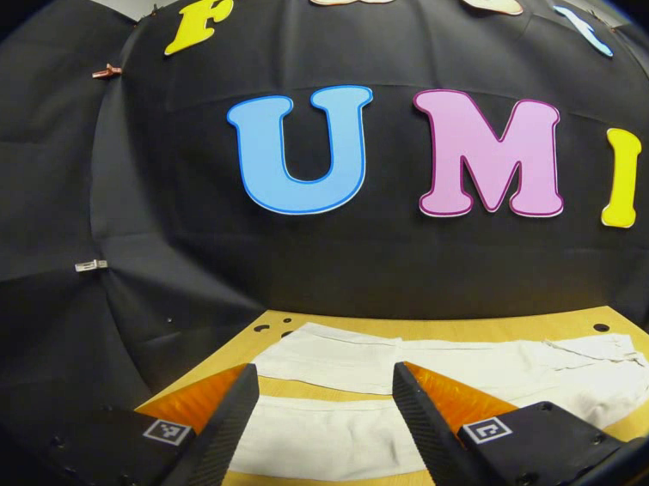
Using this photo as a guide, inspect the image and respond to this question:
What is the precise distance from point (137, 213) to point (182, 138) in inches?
10.45

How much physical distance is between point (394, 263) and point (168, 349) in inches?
27.78

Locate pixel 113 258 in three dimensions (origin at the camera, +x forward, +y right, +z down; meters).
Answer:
(0.594, -0.583, 0.049)

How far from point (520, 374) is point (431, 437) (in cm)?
47.6

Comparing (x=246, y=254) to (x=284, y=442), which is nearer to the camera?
(x=284, y=442)

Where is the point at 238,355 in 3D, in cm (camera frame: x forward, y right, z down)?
(55.1, -19.4, 28.6)

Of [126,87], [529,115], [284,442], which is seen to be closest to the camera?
[284,442]

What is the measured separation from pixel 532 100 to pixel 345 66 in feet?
1.431

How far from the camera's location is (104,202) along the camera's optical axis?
56.7cm

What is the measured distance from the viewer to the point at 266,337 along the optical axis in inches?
25.14

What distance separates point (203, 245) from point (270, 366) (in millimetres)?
397

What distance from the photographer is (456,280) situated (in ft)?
1.895

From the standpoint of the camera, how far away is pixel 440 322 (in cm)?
64.3

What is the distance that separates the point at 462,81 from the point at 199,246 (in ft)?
2.590

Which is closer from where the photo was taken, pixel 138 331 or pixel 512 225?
pixel 512 225

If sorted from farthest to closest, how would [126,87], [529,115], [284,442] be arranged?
1. [126,87]
2. [529,115]
3. [284,442]

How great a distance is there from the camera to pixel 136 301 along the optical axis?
24.93 inches

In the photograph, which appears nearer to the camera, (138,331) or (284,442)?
(284,442)

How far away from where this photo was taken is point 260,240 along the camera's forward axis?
2.113ft

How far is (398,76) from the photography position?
1.530 ft

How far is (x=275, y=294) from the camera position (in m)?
0.728

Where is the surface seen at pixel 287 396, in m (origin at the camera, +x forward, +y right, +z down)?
(0.404, -0.064, 0.300)

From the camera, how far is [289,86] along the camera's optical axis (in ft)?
1.668
